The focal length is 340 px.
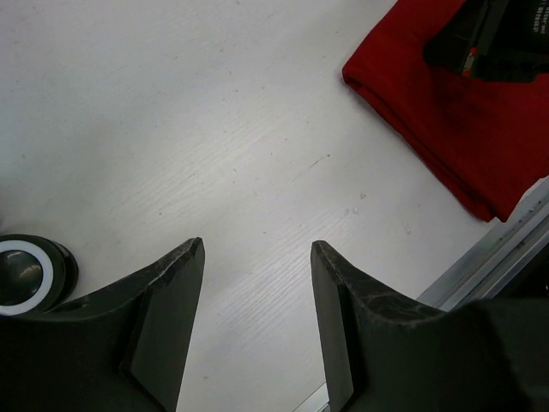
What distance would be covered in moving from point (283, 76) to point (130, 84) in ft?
0.427

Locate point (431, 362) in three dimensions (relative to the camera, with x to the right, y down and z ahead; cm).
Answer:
(2.2, 2.1, 4.5)

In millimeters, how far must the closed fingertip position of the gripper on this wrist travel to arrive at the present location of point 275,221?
141

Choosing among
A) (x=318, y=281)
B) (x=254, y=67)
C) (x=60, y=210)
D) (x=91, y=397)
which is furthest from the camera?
(x=254, y=67)

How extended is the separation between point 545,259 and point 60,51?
480mm

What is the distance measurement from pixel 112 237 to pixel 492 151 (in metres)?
0.350

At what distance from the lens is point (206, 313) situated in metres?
0.272

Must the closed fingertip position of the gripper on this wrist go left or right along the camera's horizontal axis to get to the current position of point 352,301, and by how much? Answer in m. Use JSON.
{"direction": "right", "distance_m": 0.025}

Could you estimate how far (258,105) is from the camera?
0.294m

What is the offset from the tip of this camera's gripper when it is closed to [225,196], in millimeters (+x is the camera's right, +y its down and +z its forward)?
(-30, -27, 133)

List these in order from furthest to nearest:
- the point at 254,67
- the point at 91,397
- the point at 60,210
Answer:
1. the point at 254,67
2. the point at 60,210
3. the point at 91,397

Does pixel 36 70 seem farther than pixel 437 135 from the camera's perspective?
No

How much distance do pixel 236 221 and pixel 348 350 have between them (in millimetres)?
211

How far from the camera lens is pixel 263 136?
0.293 metres

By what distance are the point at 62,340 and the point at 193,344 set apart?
0.237 meters

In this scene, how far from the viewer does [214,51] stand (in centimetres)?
29.0

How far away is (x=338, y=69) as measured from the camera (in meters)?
0.312

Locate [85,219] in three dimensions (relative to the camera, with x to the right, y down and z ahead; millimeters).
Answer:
(-141, 8, 259)

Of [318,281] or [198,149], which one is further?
[198,149]

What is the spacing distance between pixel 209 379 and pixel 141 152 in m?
0.191

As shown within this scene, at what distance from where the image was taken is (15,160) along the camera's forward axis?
25.2cm

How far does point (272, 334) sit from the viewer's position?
28.2 cm

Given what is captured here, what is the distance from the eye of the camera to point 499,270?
0.329m

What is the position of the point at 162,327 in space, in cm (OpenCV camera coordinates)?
(-3.0, 3.4, 9.5)

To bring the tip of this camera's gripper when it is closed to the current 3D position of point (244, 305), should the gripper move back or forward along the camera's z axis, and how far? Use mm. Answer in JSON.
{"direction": "forward", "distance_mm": 130}

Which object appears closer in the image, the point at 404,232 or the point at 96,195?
the point at 96,195

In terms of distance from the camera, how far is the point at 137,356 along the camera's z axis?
7.8 centimetres
